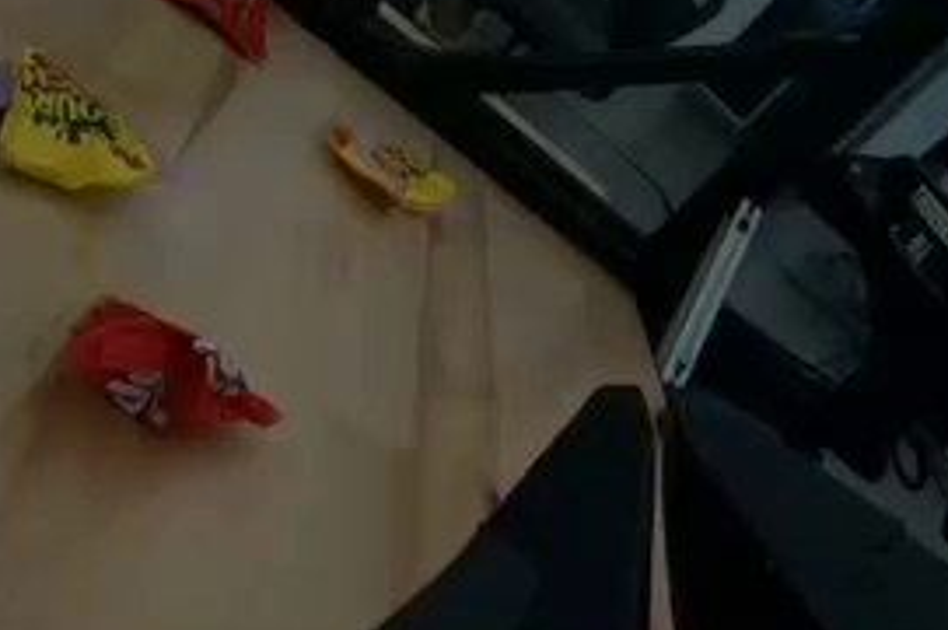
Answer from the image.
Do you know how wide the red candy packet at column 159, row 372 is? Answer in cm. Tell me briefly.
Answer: Close to 3.0 centimetres.
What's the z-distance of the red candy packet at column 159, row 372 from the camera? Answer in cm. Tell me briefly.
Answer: Close to 34.5 centimetres.
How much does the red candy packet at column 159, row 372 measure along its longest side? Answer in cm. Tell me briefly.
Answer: Roughly 7.0 centimetres at its longest.
